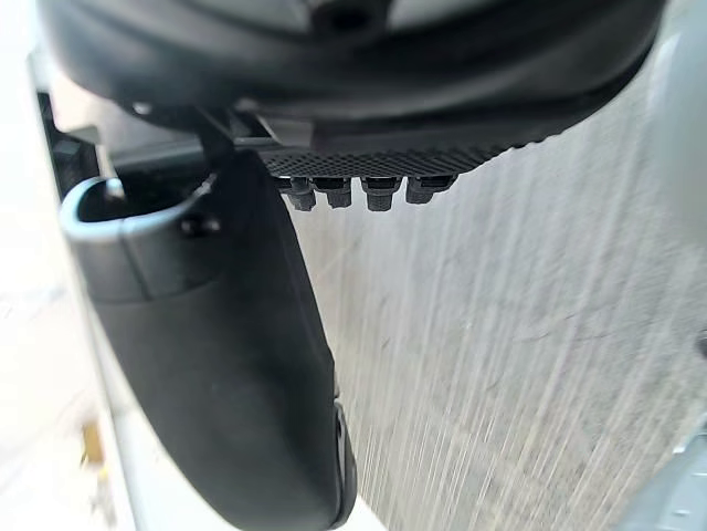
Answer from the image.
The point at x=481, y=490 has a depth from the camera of 32.9 in.
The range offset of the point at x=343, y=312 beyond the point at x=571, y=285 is 22.4 in.
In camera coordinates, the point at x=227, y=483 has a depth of 2.5 in.
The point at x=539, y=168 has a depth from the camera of 24.1 in.
